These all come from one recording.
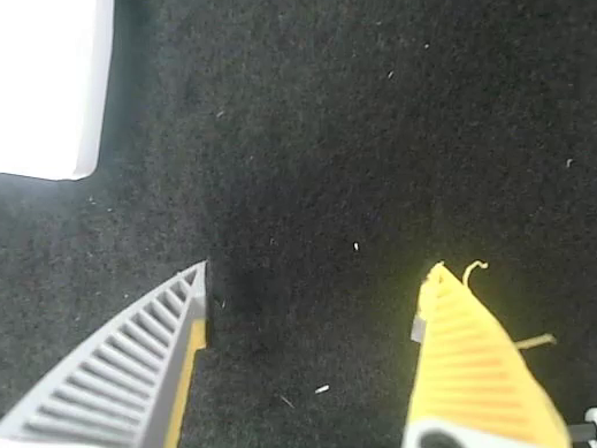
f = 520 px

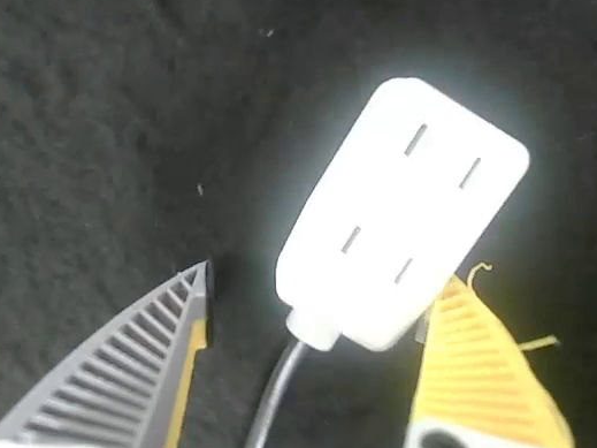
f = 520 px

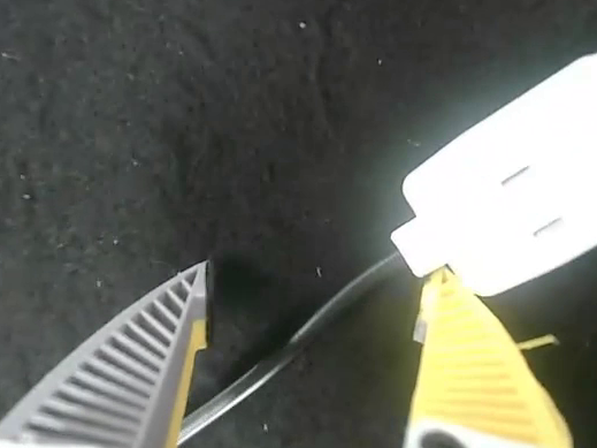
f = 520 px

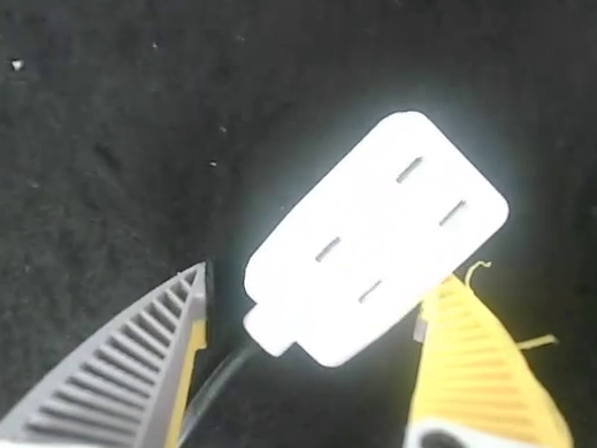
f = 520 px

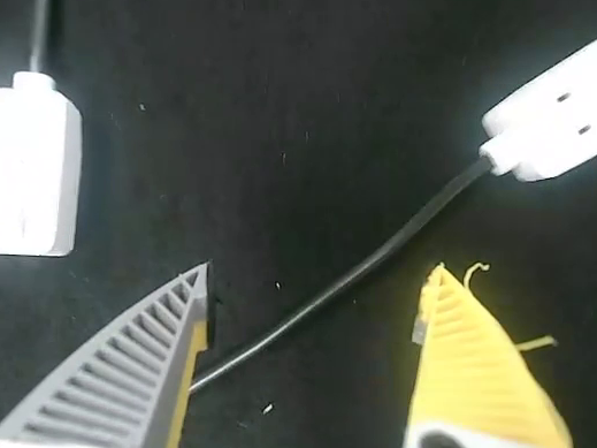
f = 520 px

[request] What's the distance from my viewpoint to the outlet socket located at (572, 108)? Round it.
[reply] About 17 centimetres from the camera.
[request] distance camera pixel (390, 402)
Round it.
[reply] Depth: 18 centimetres.
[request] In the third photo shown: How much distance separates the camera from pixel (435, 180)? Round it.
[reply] Pixel (435, 180) sits about 11 centimetres away.
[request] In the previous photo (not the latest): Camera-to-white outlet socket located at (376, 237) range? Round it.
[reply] It's about 10 centimetres away.
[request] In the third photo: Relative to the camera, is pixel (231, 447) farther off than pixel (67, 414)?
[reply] yep
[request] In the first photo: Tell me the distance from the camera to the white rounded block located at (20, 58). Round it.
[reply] It's 10 centimetres away.
